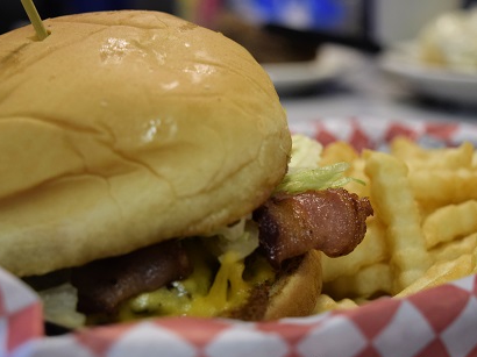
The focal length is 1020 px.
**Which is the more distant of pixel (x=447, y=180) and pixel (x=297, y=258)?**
pixel (x=447, y=180)

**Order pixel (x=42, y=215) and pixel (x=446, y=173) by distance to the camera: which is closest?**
pixel (x=42, y=215)

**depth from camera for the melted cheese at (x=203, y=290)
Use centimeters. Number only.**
28.5

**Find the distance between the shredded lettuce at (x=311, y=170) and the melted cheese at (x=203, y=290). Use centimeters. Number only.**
6.1

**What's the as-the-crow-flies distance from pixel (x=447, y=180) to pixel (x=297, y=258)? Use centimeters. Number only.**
7.7

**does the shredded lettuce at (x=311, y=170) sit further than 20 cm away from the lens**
Yes

